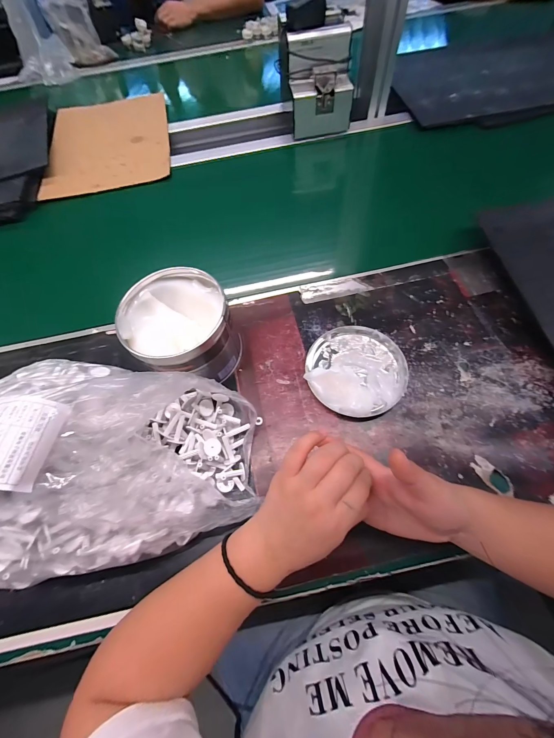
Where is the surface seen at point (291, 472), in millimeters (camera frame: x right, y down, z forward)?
(12, 84, 241)

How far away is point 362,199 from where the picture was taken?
85.2 centimetres

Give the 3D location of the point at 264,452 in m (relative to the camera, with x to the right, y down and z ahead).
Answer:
(-0.015, 0.102, 0.362)

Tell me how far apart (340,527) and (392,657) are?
12.7cm

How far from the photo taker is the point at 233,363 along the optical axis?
0.407 metres

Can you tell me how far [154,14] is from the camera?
3.332 feet

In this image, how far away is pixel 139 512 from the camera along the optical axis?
0.302m

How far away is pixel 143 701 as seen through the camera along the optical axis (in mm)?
227

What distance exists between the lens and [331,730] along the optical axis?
20.9 cm

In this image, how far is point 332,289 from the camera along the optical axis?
0.464 meters

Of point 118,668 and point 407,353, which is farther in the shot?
point 407,353

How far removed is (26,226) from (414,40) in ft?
3.833

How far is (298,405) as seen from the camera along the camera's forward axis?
0.386 m

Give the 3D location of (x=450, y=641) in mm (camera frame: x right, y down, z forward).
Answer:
(143, 224, 244)

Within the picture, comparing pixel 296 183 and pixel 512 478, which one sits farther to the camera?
pixel 296 183

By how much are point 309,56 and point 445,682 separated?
36.10 inches

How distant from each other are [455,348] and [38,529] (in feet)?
1.659

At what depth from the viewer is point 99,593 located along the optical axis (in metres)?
0.311

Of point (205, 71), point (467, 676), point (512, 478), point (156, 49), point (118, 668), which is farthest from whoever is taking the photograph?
point (205, 71)

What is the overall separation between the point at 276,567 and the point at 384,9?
90.1cm

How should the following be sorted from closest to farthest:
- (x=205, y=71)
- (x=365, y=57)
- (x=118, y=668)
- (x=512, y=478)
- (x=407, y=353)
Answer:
(x=118, y=668), (x=512, y=478), (x=407, y=353), (x=365, y=57), (x=205, y=71)

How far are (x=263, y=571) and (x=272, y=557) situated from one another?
0.015 meters

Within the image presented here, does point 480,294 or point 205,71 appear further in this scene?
point 205,71
